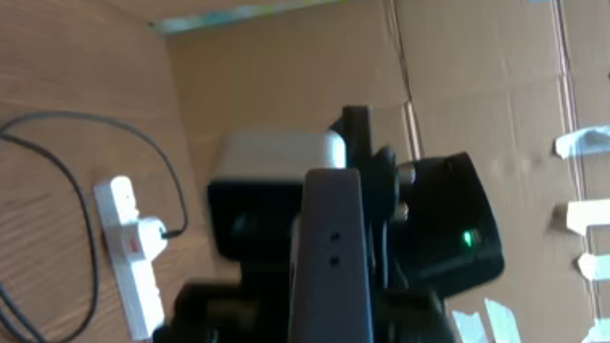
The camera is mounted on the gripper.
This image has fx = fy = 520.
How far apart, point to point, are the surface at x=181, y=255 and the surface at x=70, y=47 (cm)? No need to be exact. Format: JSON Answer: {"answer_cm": 38}
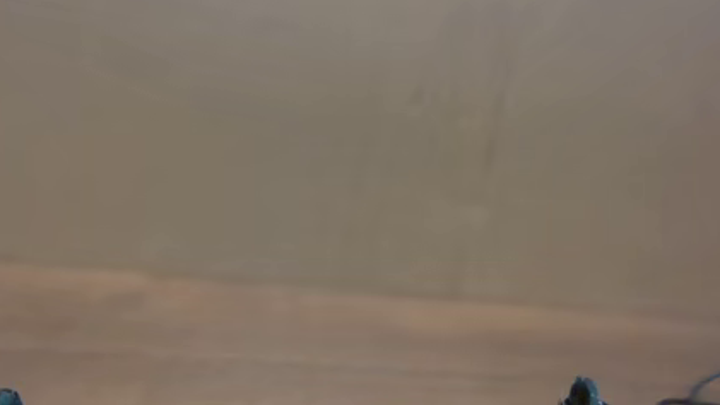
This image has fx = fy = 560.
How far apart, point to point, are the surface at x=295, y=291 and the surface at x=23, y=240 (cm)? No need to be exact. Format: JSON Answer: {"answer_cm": 31}
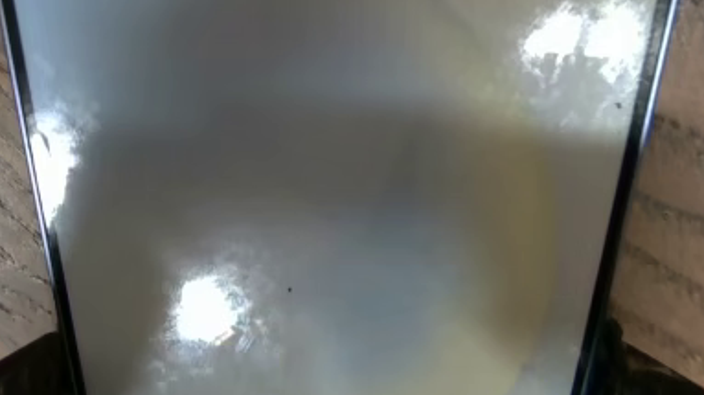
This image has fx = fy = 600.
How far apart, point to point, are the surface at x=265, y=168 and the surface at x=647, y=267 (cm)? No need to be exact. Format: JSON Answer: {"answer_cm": 6}
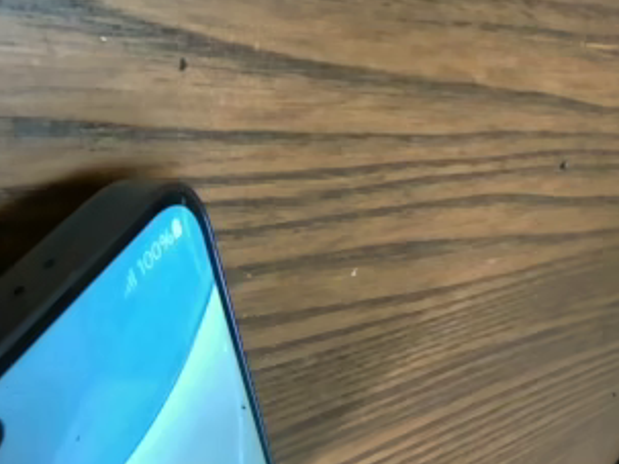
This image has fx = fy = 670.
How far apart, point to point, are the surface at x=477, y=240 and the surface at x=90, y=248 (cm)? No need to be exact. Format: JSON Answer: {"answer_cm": 9}
